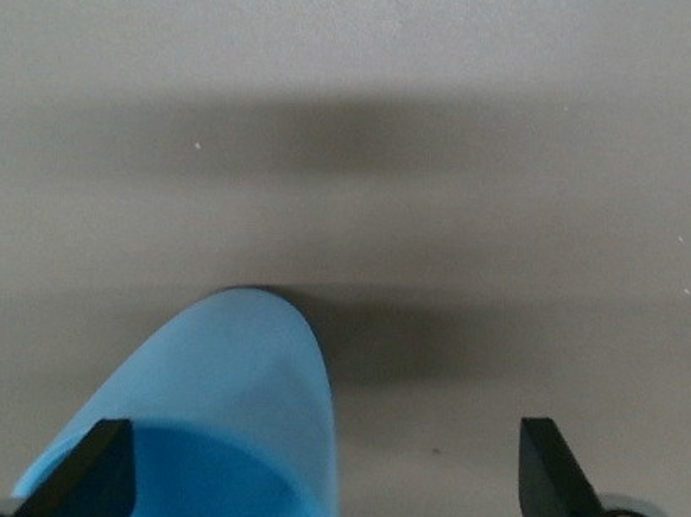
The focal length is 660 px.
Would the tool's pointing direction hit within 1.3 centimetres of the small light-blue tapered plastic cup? No.
